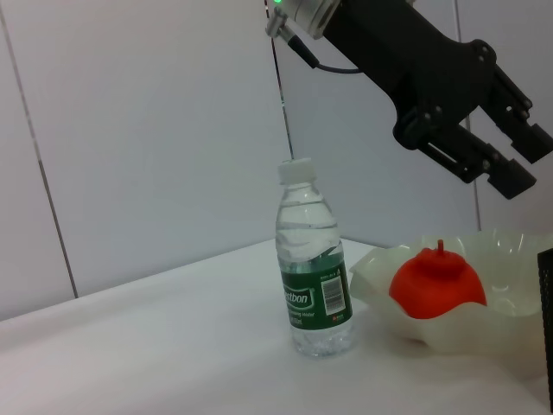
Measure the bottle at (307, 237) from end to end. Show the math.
Actual size ≈ 17.4 cm
Endpoints: (295, 160), (326, 355)
Size in pixels = √((326 - 295)² + (355 - 160)²) = 197 px
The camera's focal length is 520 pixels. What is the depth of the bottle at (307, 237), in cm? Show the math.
Distance = focal length · actual size / size in pixels = 520 · 17.4 / 197 = 45.9 cm
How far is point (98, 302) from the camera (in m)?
0.746
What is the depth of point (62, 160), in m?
0.766
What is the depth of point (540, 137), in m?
0.354
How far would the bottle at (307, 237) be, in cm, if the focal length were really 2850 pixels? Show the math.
Distance = focal length · actual size / size in pixels = 2850 · 17.4 / 197 = 251.7 cm
